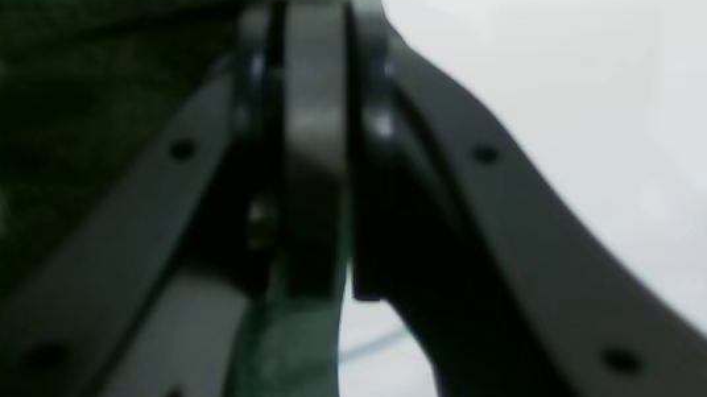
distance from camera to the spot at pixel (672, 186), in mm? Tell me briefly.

From the lens, the spot at pixel (672, 186) is about 224 millimeters away.

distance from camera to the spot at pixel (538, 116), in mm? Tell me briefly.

From the lens, the spot at pixel (538, 116) is about 197 millimeters away.

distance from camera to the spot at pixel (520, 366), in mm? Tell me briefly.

From the lens, the spot at pixel (520, 366) is about 66 millimeters away.

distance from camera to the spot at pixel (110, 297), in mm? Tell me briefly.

From the lens, the spot at pixel (110, 297) is about 64 millimeters away.

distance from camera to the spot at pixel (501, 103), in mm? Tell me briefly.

From the lens, the spot at pixel (501, 103) is about 191 millimeters away.

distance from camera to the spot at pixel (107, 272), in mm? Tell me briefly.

From the lens, the spot at pixel (107, 272) is about 67 millimeters away.

